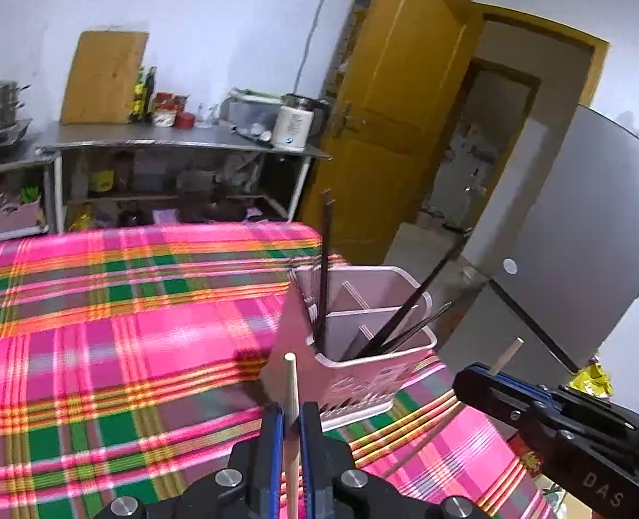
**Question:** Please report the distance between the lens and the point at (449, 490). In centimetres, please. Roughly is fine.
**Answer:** Approx. 30 centimetres.

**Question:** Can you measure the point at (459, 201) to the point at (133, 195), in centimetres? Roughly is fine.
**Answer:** Approx. 364 centimetres.

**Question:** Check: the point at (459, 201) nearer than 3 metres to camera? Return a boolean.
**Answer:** False

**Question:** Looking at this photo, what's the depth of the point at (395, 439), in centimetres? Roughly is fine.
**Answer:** Approx. 34 centimetres.

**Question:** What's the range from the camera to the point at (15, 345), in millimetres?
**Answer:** Approx. 262 millimetres.

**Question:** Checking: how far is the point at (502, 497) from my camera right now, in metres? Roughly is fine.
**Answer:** Approx. 0.30 metres.

